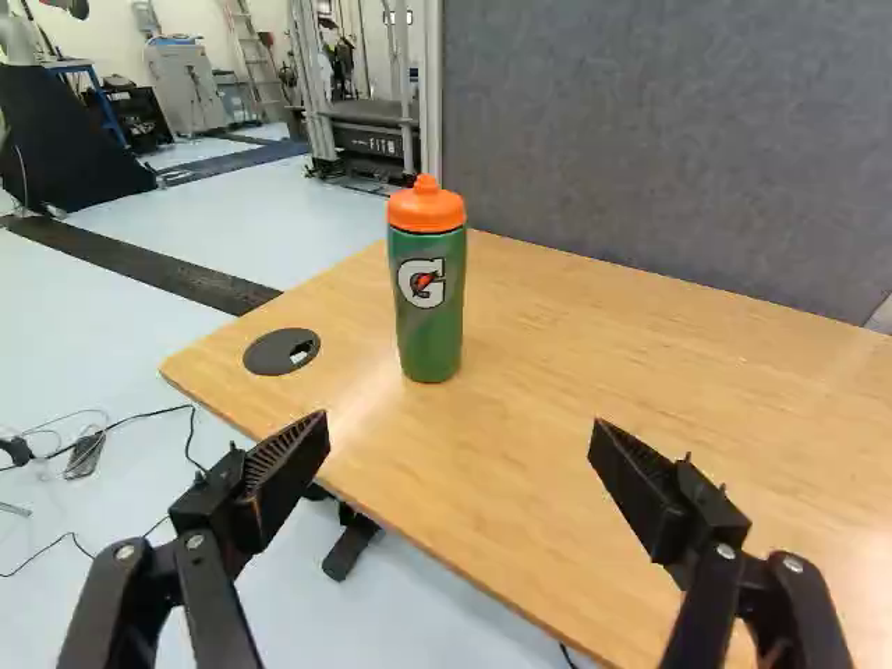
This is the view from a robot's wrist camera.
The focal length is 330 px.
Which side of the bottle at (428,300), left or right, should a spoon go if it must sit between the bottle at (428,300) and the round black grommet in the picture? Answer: left
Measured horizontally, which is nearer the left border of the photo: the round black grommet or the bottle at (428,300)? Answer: the round black grommet
